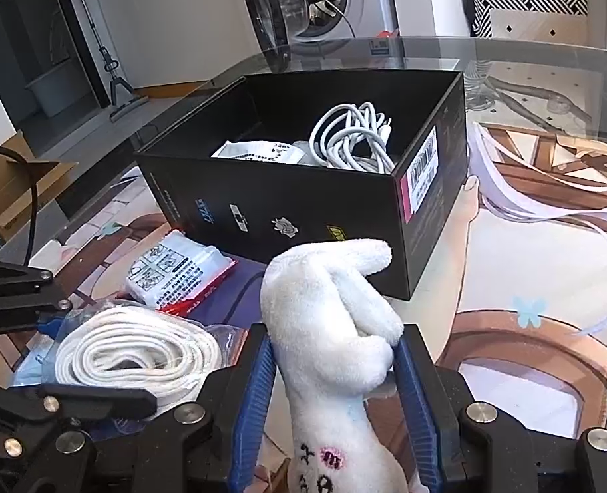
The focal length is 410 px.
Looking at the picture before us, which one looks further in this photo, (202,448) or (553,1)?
(553,1)

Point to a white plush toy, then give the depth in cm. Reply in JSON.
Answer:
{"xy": [342, 374], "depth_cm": 10.0}

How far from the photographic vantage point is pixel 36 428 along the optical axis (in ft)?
0.42

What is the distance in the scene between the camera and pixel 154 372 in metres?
0.17

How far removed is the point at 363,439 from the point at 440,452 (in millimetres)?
29

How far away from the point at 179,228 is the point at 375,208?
16.2 cm

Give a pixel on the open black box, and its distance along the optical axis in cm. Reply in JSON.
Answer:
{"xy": [315, 188], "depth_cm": 17.7}

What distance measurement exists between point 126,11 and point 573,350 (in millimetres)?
2432

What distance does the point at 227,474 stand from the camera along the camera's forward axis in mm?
67

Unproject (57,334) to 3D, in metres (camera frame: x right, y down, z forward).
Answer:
(-0.131, 0.047, 0.185)

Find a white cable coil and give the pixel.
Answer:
(355,138)

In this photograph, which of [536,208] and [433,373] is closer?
[433,373]

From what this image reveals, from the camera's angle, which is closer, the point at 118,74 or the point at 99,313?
the point at 99,313

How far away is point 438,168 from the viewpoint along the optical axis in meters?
0.20

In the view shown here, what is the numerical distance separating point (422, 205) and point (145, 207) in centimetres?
25.2

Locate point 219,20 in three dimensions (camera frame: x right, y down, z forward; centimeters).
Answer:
(-39.3, -101.0, 161.1)

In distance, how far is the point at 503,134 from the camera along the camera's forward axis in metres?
0.28

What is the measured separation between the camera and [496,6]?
4.380 ft

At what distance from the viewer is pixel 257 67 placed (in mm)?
605

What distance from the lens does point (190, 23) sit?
1706 millimetres
